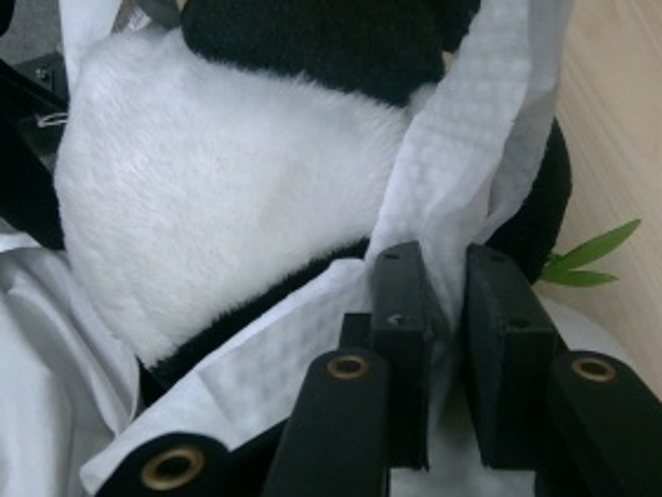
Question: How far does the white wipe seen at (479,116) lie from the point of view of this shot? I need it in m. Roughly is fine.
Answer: About 0.10 m from the camera.

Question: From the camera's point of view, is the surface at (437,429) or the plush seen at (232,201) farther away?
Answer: Looks like the plush seen at (232,201).

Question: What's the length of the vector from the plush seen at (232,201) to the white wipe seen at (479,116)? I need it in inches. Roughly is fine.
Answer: About 3 in, straight-line.

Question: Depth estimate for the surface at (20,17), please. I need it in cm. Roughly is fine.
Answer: Around 150 cm.

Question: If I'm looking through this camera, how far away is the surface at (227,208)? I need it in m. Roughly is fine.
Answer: Depth: 0.14 m.

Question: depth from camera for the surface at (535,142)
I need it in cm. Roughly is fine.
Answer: Maybe 10 cm.

